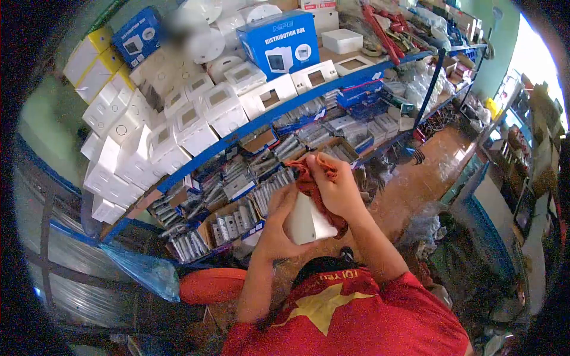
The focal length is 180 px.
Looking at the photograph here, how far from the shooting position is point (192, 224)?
0.79 meters

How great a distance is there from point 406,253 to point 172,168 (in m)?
1.24

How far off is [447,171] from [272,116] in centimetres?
202.7

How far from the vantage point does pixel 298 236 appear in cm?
29.9

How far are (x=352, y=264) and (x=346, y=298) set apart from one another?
0.843ft

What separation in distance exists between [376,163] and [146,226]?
1.59 m

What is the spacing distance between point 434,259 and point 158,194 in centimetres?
159.6

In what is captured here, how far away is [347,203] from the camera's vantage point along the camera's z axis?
0.932 feet

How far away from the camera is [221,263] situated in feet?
2.35

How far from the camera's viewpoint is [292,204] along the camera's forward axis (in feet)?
1.02

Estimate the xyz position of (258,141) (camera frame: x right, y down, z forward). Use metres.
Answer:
(-0.163, -0.165, 0.809)

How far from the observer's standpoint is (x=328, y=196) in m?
0.28

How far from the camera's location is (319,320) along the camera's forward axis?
0.24 m

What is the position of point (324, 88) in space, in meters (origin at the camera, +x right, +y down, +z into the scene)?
(0.073, -0.219, 0.404)

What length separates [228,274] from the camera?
701 millimetres

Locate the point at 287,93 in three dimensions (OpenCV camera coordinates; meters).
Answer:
(-0.015, -0.185, 0.368)

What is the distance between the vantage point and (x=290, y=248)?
0.972 ft
